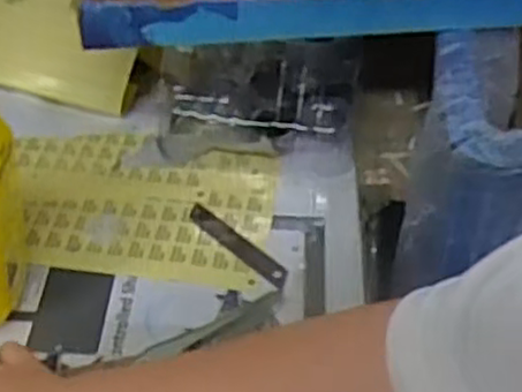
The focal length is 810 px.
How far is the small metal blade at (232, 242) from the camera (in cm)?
57.7
